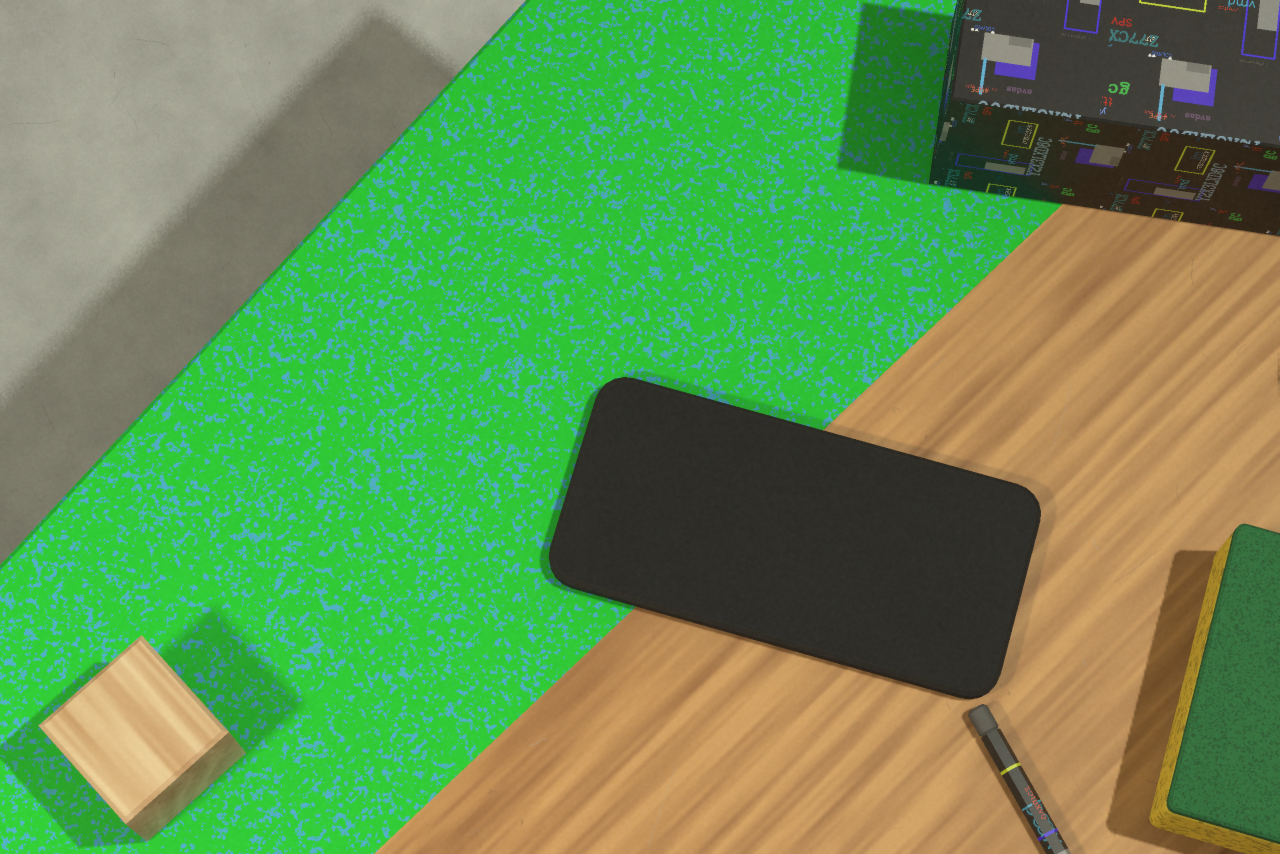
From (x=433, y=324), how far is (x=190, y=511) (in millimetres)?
103

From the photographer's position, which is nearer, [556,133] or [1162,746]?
[1162,746]

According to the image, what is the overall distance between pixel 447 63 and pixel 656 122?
733mm

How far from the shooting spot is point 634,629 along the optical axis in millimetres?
942

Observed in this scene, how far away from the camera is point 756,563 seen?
0.940 m

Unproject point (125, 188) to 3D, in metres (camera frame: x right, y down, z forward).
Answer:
(-0.303, -0.141, 1.685)

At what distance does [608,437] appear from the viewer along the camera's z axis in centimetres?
95.2

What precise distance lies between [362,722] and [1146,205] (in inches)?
12.44

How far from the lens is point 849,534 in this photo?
94.2cm

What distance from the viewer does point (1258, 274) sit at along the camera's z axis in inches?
38.41

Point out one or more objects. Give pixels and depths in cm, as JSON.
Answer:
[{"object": "cube", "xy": [142, 739], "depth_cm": 89.1}]

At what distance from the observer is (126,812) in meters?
0.884

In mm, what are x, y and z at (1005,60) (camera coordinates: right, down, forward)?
(117, -117, 915)

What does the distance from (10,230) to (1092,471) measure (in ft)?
2.952

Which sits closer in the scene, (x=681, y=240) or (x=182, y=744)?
(x=182, y=744)

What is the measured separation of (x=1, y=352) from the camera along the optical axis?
1.658m

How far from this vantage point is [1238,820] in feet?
2.906
